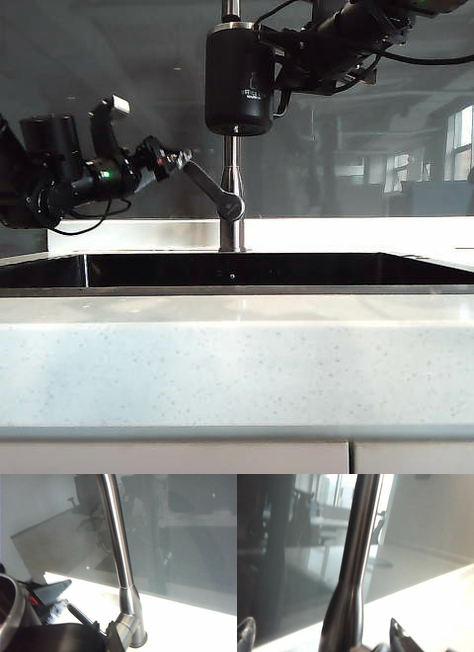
> tcp to the pipe at (358, 542) along the approach axis, how far
Reply in plain English.
99 millimetres.
> The pipe at (358, 542) right of the gripper? True or false?
true
